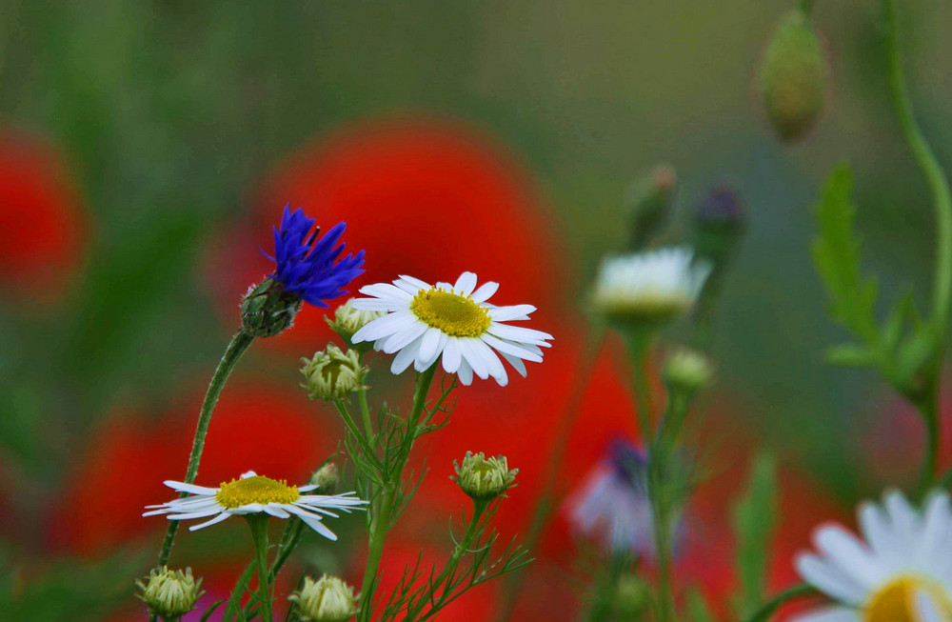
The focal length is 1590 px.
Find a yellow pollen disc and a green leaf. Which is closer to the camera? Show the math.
Yellow pollen disc: at (255, 491), depth: about 22.8 cm
Green leaf: at (844, 258), depth: about 31.6 cm
Compare the depths: 22.8 < 31.6
Answer: yellow pollen disc
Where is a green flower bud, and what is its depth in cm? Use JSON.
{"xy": [794, 77], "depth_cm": 31.8}
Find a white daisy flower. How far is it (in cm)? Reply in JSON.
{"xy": [255, 501], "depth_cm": 22.6}
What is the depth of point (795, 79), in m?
0.318
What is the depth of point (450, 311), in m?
0.243
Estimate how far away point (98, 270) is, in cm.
45.5
